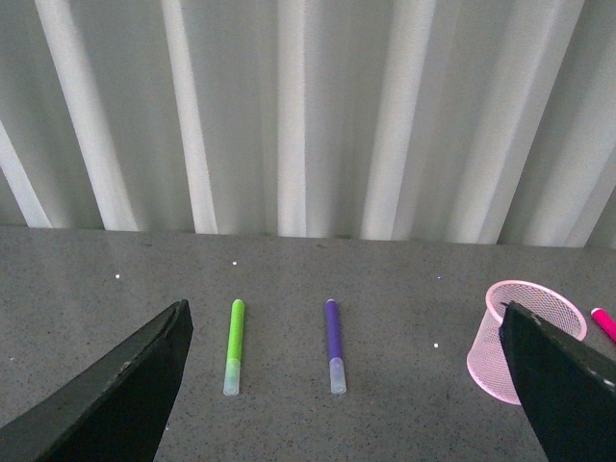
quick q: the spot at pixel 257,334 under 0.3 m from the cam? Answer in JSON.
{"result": false}
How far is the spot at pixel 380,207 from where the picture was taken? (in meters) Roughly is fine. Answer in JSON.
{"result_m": 0.64}
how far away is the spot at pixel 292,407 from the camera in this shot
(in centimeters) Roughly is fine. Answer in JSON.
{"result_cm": 39}
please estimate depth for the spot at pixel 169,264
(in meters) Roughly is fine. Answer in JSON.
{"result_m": 0.59}
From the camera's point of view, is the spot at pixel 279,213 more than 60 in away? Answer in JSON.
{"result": false}
